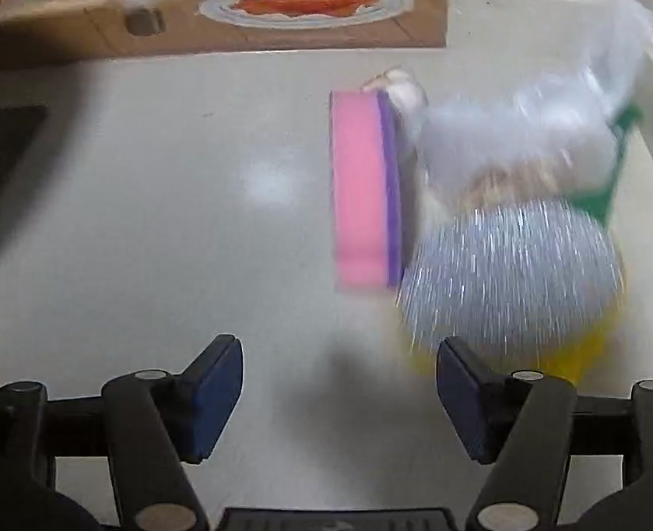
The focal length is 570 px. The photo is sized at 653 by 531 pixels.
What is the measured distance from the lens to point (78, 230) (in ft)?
1.058

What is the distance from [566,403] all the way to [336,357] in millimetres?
177

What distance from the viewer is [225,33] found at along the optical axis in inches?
17.26

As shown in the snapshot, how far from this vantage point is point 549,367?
205 mm

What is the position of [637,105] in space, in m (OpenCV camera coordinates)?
(0.223, -0.111, 0.363)

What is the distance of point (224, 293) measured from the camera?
0.285m

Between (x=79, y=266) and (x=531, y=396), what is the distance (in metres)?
0.273

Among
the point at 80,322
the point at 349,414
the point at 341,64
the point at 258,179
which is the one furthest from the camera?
the point at 341,64

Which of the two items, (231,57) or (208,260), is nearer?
(208,260)

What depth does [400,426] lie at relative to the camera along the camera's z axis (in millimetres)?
232

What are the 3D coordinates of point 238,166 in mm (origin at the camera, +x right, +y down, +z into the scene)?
(-54, -61, 352)

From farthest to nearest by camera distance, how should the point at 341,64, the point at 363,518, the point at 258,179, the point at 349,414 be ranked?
the point at 341,64
the point at 258,179
the point at 349,414
the point at 363,518

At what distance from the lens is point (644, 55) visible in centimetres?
31.6

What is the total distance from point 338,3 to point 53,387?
339mm

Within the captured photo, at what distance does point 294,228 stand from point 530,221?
0.125 metres

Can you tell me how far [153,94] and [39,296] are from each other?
0.647 feet

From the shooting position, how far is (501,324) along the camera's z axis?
227 mm

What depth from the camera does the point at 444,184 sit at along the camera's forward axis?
11.62 inches

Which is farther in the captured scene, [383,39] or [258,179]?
[383,39]

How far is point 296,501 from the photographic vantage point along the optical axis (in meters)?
0.213

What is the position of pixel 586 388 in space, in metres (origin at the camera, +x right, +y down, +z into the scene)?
(0.114, 0.056, 0.235)
